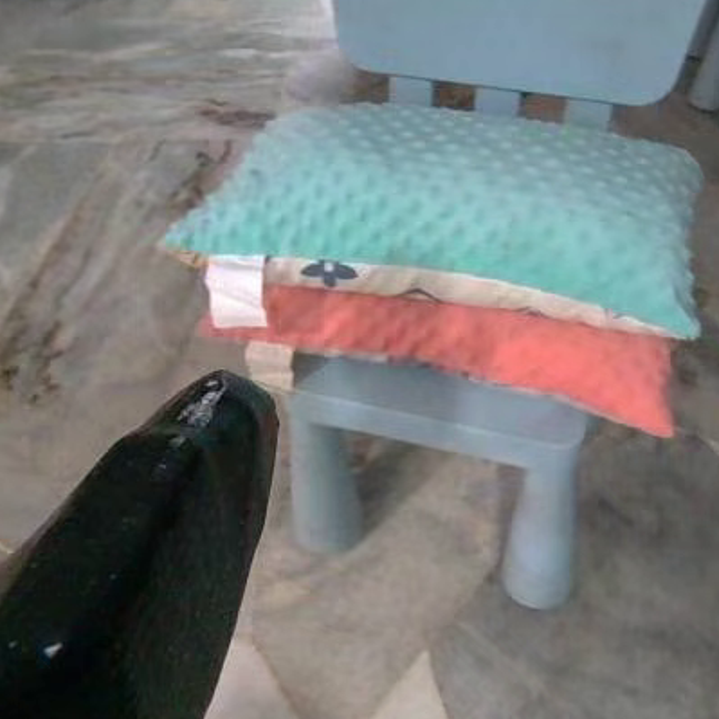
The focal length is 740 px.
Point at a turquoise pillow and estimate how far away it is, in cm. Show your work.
Position in the image: (568, 211)
Opposite edges: (242, 164), (687, 243)
Size in the image = sqrt((687 - 242)^2 + (243 - 164)^2) = 452 px
Physical size ≈ 39.0 cm
Distance from the camera = focal length * physical size / size in the image = 740 * 39.0 / 452 = 63.8 cm
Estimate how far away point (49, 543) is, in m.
0.064
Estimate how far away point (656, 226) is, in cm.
58.0
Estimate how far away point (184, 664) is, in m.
0.072
